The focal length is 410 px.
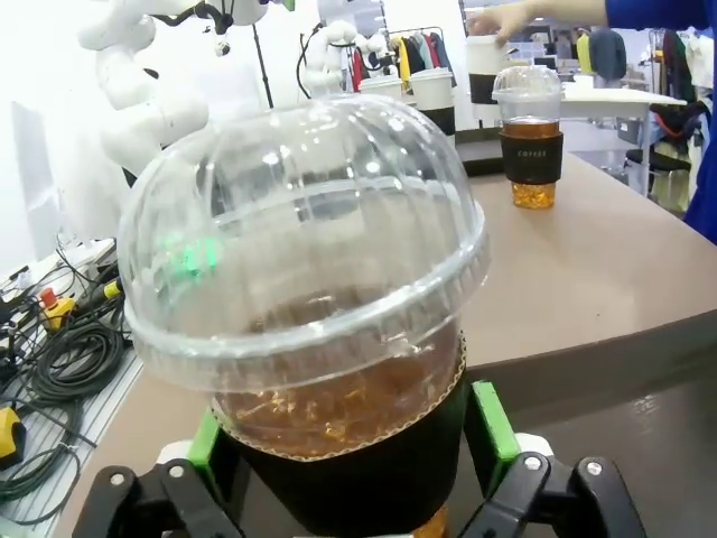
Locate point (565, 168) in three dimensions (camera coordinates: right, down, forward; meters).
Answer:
(0.349, -0.188, 0.612)

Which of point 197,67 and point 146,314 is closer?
point 146,314

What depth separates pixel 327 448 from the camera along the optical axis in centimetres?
8.4

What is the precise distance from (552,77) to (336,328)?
468 mm

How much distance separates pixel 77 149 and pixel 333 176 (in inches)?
133.30

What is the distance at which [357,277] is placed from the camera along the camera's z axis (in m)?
0.077

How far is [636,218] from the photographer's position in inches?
16.25

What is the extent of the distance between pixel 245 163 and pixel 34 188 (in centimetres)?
95.5

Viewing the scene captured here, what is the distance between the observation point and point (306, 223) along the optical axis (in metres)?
0.079

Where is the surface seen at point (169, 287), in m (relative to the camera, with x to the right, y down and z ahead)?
(-0.039, 0.002, 0.077)

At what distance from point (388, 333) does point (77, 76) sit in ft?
11.379

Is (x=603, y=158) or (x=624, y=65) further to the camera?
(x=624, y=65)

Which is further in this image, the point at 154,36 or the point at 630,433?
the point at 154,36

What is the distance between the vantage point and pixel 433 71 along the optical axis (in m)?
0.736

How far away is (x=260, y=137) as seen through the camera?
82 mm

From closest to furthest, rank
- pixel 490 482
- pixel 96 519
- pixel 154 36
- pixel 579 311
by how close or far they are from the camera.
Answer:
pixel 96 519
pixel 490 482
pixel 579 311
pixel 154 36

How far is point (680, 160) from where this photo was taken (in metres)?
2.096

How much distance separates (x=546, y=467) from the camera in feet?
0.283

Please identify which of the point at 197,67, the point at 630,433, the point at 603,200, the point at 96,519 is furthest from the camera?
the point at 197,67

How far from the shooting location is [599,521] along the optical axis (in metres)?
0.067

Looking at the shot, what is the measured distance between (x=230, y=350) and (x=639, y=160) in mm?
2903

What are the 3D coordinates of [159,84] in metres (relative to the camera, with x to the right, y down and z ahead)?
(-0.431, -0.421, 0.734)

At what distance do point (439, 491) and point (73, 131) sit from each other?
339.3 cm
